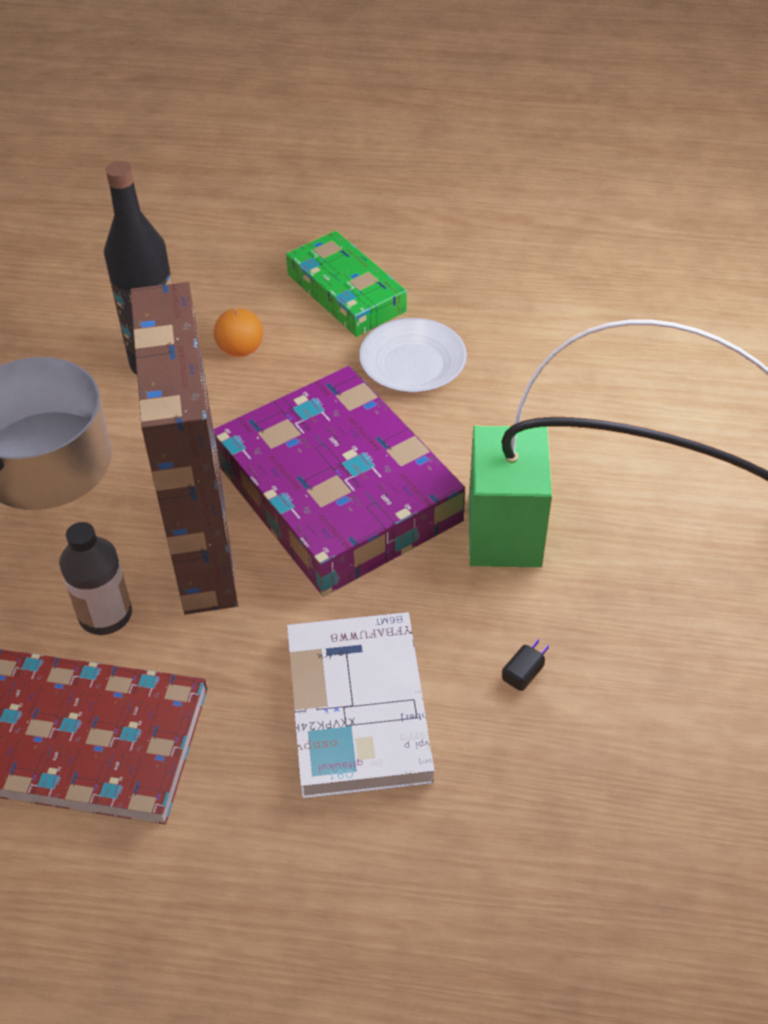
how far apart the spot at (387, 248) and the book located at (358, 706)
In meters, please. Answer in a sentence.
The straight-line distance between the spot at (387, 248) and the book located at (358, 706) is 0.79 metres.
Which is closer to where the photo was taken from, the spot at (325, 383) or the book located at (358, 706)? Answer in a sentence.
Of the spot at (325, 383) and the book located at (358, 706), the camera is closer to the book located at (358, 706).
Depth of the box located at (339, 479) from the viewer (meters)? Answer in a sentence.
From the viewpoint of this photo, the box located at (339, 479) is 1.46 metres away.
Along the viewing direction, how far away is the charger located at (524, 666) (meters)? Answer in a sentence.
From where the picture was taken, the charger located at (524, 666) is about 1.33 metres away.
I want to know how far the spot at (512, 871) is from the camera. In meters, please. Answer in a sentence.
By my estimate, the spot at (512, 871) is 1.21 metres from the camera.
